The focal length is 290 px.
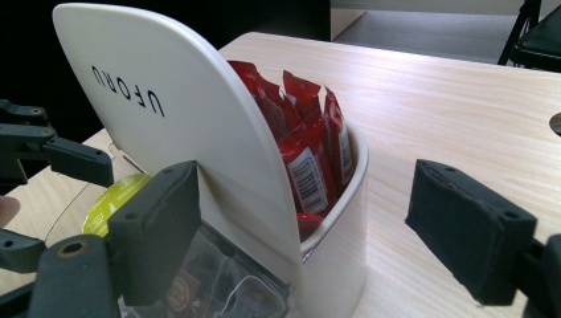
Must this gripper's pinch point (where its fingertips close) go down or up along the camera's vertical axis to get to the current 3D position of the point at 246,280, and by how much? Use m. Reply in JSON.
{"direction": "down", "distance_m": 0.049}

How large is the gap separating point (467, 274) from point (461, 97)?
31.6 centimetres

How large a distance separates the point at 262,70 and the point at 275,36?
129 millimetres

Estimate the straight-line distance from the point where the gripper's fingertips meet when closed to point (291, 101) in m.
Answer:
0.043

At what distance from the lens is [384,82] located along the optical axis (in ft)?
1.246

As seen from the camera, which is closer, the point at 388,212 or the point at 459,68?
the point at 388,212

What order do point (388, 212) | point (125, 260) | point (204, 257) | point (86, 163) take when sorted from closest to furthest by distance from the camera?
1. point (125, 260)
2. point (204, 257)
3. point (86, 163)
4. point (388, 212)

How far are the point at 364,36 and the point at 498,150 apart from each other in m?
1.670

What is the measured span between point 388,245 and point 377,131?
136 millimetres

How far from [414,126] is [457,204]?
10.32 inches

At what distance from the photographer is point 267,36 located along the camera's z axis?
0.577 meters

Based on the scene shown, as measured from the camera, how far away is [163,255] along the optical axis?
0.074 metres

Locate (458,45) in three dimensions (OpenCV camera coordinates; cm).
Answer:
(88.7, -56.1, 141.8)

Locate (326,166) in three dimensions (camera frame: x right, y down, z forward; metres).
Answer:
(0.020, 0.003, 0.123)

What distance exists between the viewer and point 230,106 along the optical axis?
0.233 feet

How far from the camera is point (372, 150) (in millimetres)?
304

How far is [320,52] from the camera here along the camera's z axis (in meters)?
0.478

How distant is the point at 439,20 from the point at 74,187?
6.277 ft

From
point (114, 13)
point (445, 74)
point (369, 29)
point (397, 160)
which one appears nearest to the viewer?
point (114, 13)

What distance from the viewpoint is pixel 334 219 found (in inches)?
4.14

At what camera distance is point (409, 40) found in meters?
1.570

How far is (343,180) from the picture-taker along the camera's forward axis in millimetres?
135

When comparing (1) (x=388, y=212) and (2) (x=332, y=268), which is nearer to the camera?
(2) (x=332, y=268)

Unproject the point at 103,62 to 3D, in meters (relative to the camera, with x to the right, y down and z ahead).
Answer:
(-0.073, -0.040, 0.119)

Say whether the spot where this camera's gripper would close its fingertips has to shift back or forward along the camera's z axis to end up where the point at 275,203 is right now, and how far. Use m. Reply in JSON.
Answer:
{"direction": "back", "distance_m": 0.031}

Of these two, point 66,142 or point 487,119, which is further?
point 487,119

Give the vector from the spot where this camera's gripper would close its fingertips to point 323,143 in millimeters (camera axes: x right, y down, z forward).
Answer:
(9, -13, 7)
